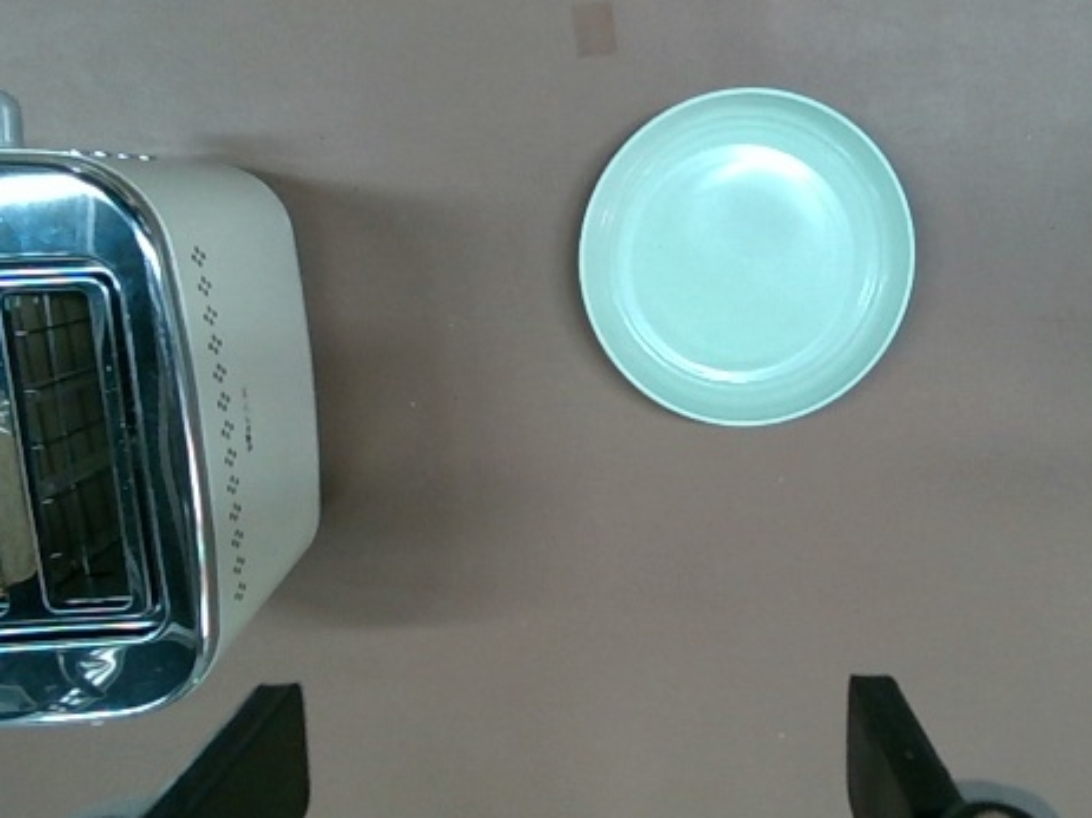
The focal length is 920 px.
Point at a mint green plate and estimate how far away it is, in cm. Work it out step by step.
Location: (745, 235)
Edge pixels: (746, 88), (746, 424)
Span in pixels = 424 - 88 = 336 px
True span: about 20.0 cm
Distance = focal length * true span / span in pixels = 920 * 20.0 / 336 = 54.8 cm
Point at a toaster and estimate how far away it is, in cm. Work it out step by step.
Location: (117, 294)
Edge pixels: (98, 152), (98, 719)
Span in pixels = 719 - 152 = 567 px
True span: about 25.0 cm
Distance = focal length * true span / span in pixels = 920 * 25.0 / 567 = 40.6 cm
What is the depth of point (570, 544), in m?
0.591
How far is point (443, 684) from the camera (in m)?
0.604
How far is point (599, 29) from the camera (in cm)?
53.7
